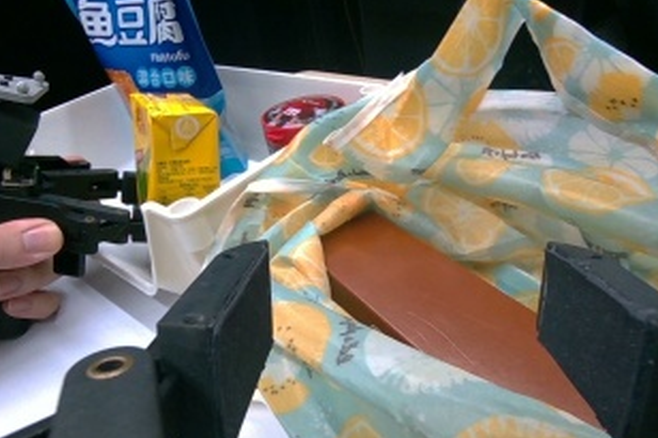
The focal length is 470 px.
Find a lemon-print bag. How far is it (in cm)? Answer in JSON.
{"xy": [503, 171], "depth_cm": 23.6}
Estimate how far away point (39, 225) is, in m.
0.249
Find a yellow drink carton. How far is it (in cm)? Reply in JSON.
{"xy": [174, 122], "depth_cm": 27.6}
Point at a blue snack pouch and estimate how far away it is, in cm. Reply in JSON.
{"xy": [137, 20], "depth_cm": 37.3}
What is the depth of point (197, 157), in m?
0.292
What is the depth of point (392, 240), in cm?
24.2
